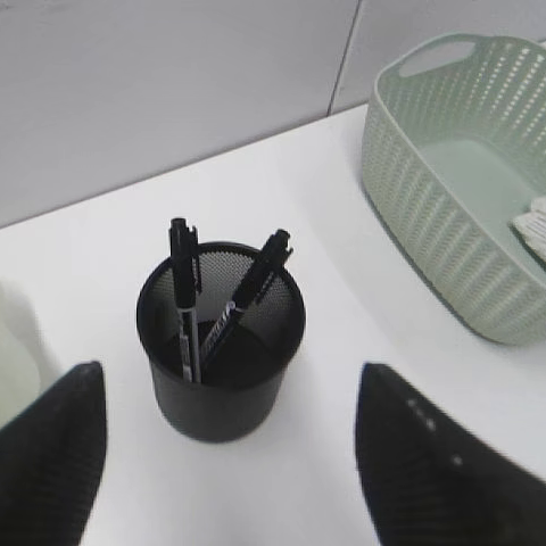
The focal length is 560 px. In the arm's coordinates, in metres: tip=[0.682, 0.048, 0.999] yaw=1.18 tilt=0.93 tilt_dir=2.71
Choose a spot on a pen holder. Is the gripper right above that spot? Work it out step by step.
Pen holder: at (221, 408)
Spot straight below the gripper: (203, 537)
Error right in the picture ~ 0.006 m
Error up in the picture ~ 0.047 m
Picture right, in the arm's axes = (cos(yaw), sin(yaw)) = (cos(1.18), sin(1.18)) = (0.381, 0.925)
Picture up, in the arm's axes = (-sin(yaw), cos(yaw)) = (-0.925, 0.381)
Move = error right * picture right + error up * picture up = 0.006 * (0.381, 0.925) + 0.047 * (-0.925, 0.381) = (-0.041, 0.023) m
New position = tip + move = (0.682, 0.048) + (-0.041, 0.023) = (0.641, 0.071) m
Length of the move = sqrt((-0.041)**2 + 0.023**2) = 0.047 m
Lined up (within 0.02 m)? 0.047 >= 0.02, so no
